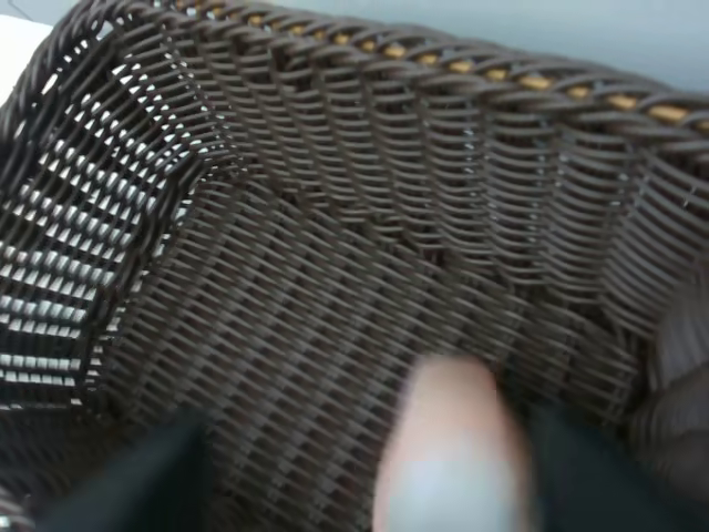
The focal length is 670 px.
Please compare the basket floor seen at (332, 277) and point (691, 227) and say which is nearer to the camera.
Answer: Going with point (691, 227).
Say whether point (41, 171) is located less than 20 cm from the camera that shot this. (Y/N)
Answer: N
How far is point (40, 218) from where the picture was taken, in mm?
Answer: Looks like 286 mm.
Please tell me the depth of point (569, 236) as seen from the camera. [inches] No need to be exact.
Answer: Point (569, 236) sits about 8 in away.
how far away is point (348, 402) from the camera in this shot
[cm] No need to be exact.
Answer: 26 cm from the camera.
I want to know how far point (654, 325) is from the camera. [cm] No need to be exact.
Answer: The depth is 22 cm.
